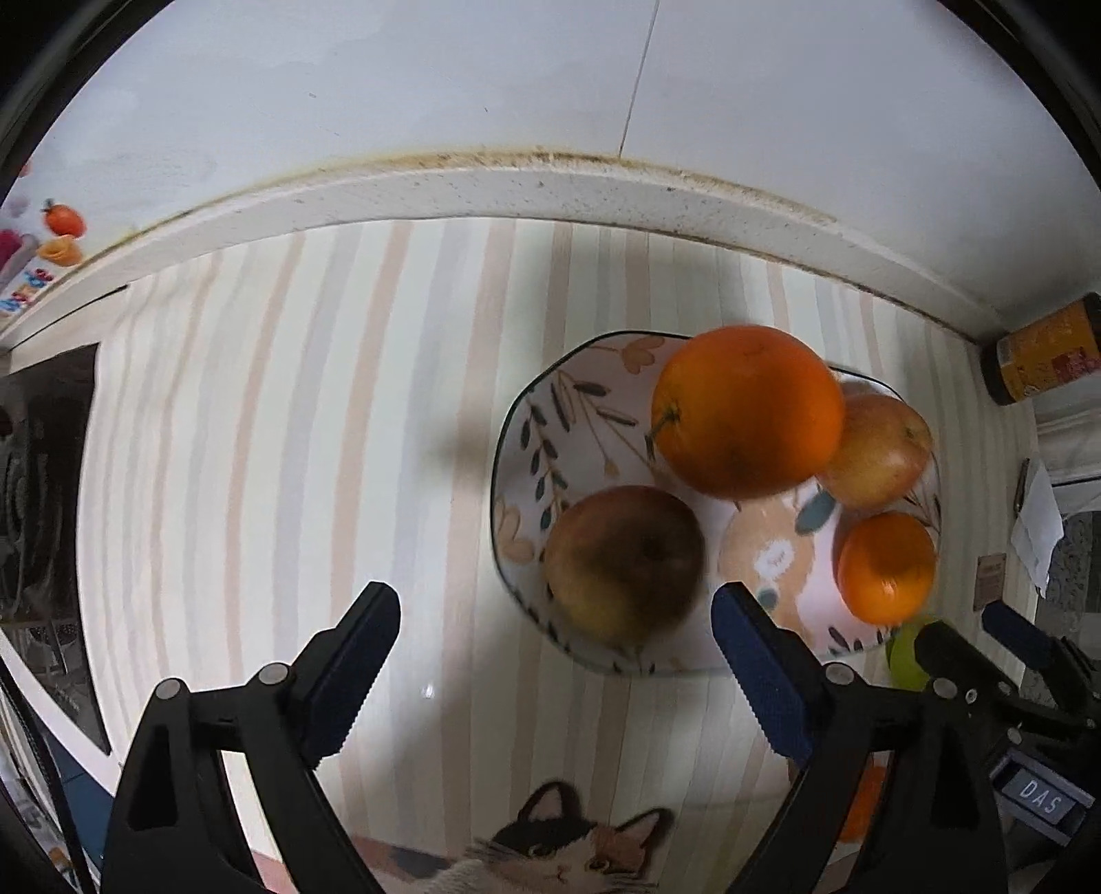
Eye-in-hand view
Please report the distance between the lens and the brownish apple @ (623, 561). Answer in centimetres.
13.4 centimetres or so.

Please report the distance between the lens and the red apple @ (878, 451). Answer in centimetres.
14.9 centimetres or so.

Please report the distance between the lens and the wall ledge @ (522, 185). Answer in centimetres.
19.3 centimetres or so.

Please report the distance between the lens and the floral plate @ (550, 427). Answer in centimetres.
18.7 centimetres or so.

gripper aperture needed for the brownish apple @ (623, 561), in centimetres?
That'd be about 5.9 centimetres.

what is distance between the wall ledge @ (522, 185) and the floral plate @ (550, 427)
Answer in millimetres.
About 138 millimetres.

